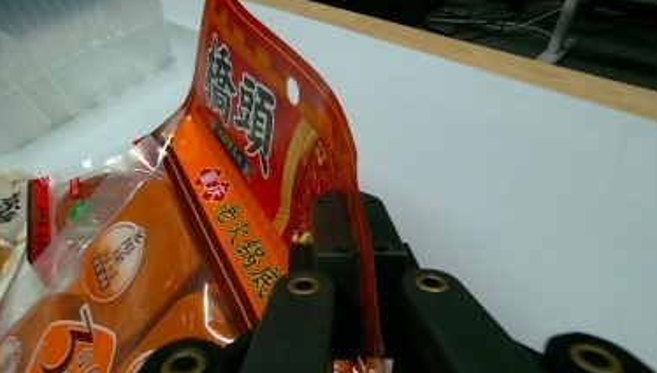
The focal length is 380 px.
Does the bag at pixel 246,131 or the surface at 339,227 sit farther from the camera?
The bag at pixel 246,131
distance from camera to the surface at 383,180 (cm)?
28.1 cm
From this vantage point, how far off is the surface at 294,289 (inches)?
2.7 in
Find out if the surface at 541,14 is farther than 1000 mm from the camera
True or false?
True
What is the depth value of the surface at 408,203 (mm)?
265 mm
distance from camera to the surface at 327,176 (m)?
0.123 m
